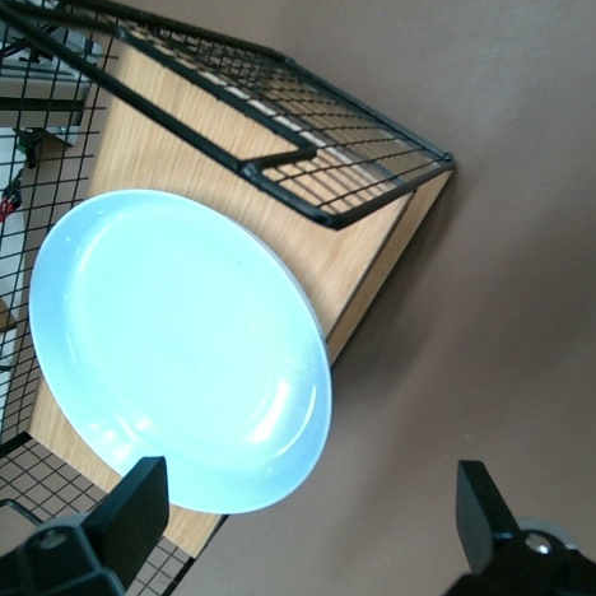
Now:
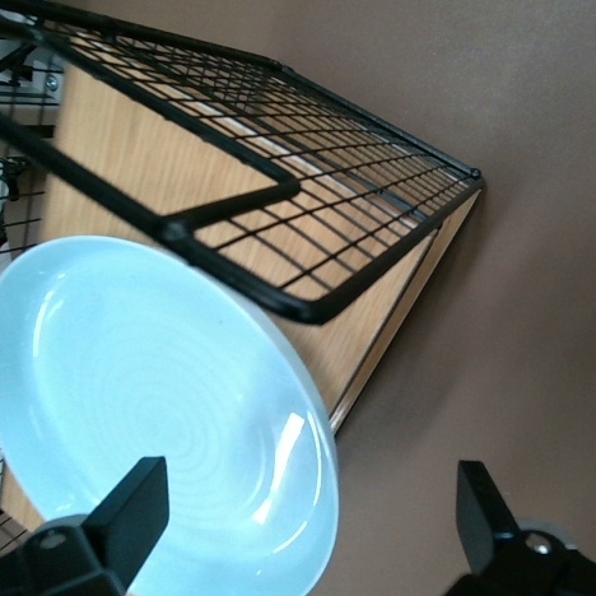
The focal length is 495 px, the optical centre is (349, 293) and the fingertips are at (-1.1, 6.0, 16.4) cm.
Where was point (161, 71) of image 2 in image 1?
[200, 61]
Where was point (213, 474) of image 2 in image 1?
[226, 393]
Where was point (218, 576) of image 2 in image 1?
[225, 479]
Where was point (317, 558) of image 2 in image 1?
[307, 460]
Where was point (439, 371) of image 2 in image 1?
[413, 328]
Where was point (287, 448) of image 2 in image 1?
[290, 371]
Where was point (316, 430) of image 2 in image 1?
[316, 353]
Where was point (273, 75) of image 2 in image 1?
[277, 66]
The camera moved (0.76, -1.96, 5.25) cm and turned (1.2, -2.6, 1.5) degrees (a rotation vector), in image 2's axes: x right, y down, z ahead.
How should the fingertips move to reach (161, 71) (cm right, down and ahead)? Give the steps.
Match in image 1: (200, 61)
Lens distortion: small
With the camera's turn undone = (200, 61) rotated by (-1.2, 2.6, -1.5) degrees = (220, 80)
Shift in x = 220 - 161 = 59 px
Pixels from centre = 220 - 349 = -129 px
Depth = (focal length * move right - pixels from centre * move ahead) / shift = (495 * 0.76 - (-129) * 5.25) / 59 = (376.2 - (-677.25)) / 59 = 1053.45 / 59 = 17.9 cm
Right of the camera ~ -6.9 cm
Down from the camera ~ -8.1 cm
From the fingertips = (right, down, depth) - fingertips = (-6.9, -8.1, 17.9) - (-1.1, 6.0, 16.4) = (-5.8, -14.1, 1.5) cm
Would closing now pinch that exact spot? no
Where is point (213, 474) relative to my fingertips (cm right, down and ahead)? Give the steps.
Match in image 1: (226, 393)
Lens distortion: small
With the camera's turn undone = (226, 393) rotated by (-1.2, 2.6, -1.5) degrees = (252, 406)
Shift in y = 406 - 474 = -68 px
Pixels from centre = 406 - 293 = 113 px
Depth = (focal length * move down - pixels from centre * move ahead) / shift = (495 * (-1.96) - 113 * 5.25) / (-68) = (-970.2 - 593.25) / (-68) = -1563.45 / (-68) = 23.0 cm
Right of the camera = (x - centre x) * depth / focal length = (213 - 349) * 23.0 / 495 = -6.3 cm
Down from the camera = (y - centre y) * depth / focal length = (474 - 293) * 23.0 / 495 = 8.4 cm
From the fingertips = (right, down, depth) - fingertips = (-6.3, 8.4, 23.0) - (-1.1, 6.0, 16.4) = (-5.2, 2.4, 6.6) cm
Would closing now pinch that exact spot? no
